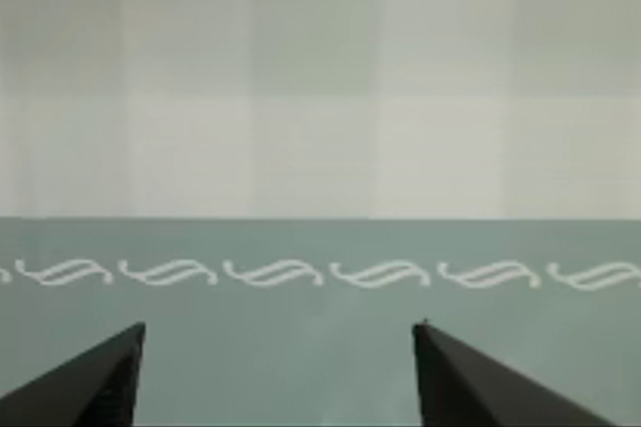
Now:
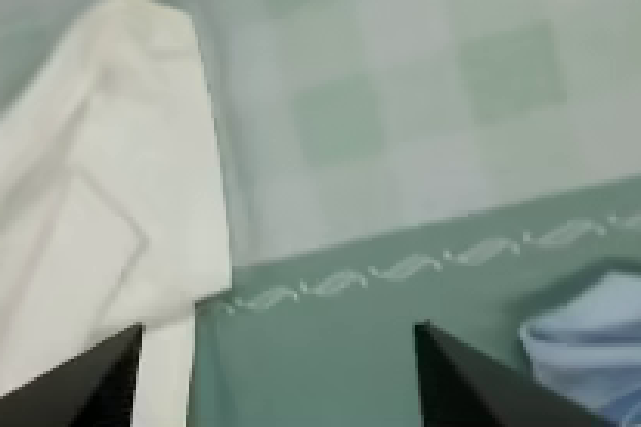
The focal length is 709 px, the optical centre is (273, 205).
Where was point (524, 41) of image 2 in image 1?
out of view
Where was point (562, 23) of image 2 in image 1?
out of view
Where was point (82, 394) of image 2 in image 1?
on the gripper
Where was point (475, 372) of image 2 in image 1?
on the gripper
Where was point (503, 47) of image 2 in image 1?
out of view
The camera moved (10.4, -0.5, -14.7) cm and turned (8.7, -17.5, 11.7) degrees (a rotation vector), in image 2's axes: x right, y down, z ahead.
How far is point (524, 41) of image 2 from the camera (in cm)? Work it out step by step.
Match in image 1: out of view, so can't triangulate
Depth by eye ≈ 33.4 cm
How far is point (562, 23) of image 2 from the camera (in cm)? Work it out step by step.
Match in image 1: out of view, so can't triangulate
Depth by eye ≈ 32.9 cm
